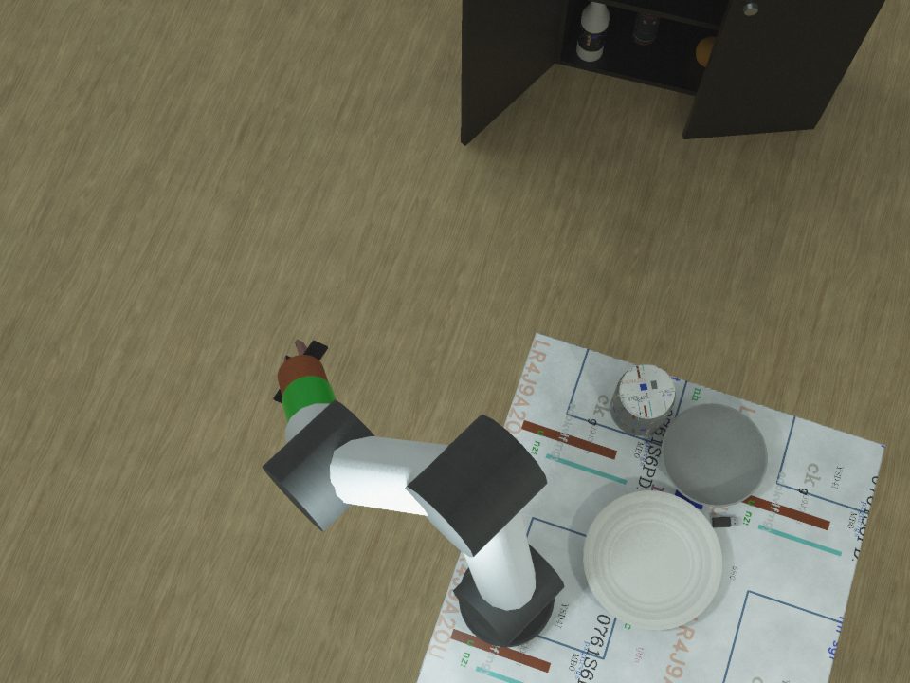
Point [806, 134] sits 9.3 ft from the camera.
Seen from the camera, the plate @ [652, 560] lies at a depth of 6.1 ft.
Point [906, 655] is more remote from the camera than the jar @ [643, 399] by 2.1 ft.
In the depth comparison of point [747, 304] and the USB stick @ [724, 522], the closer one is the USB stick @ [724, 522].
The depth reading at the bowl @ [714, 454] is 6.3 ft.
